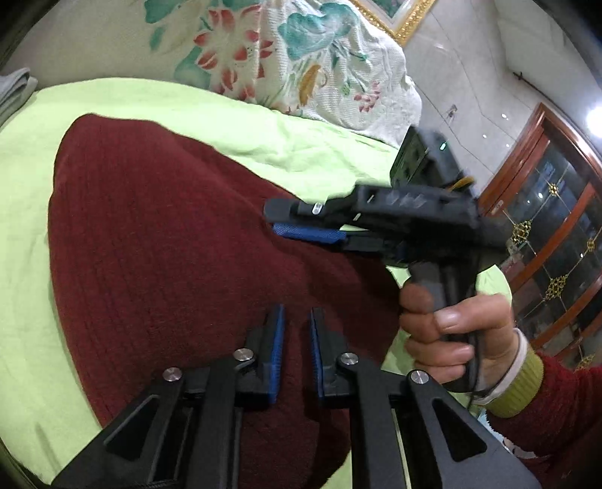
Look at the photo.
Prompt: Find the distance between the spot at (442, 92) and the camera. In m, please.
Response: Close to 0.967 meters.

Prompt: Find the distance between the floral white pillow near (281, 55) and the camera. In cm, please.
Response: It's roughly 36.8 centimeters from the lens.

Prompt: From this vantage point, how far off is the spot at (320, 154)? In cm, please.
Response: That's 42.7 centimeters.

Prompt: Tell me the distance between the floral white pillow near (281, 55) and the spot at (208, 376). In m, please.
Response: Roughly 0.558 meters in a straight line.

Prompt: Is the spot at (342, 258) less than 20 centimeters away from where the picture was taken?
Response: Yes.

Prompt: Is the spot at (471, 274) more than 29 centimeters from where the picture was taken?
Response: No.

